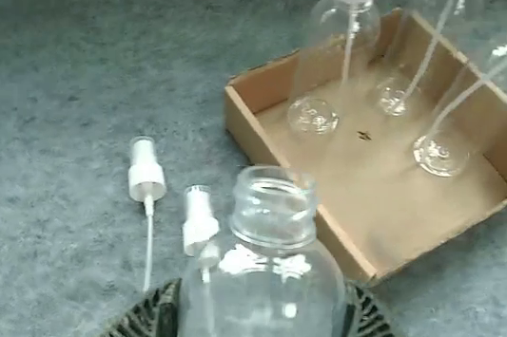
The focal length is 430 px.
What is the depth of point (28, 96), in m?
0.320
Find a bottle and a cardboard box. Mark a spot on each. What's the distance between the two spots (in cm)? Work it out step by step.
Bottle: at (263, 296), depth ~ 10.8 cm
Cardboard box: at (386, 212), depth ~ 27.7 cm
Gap across the image ~ 9.3 cm
Depth gap = 27.7 - 10.8 = 16.9 cm
Distance = sqrt(gap across the image**2 + depth gap**2) = sqrt(9.3**2 + 16.9**2) = 19.3 cm
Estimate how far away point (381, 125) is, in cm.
30.8
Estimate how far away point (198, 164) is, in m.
0.294
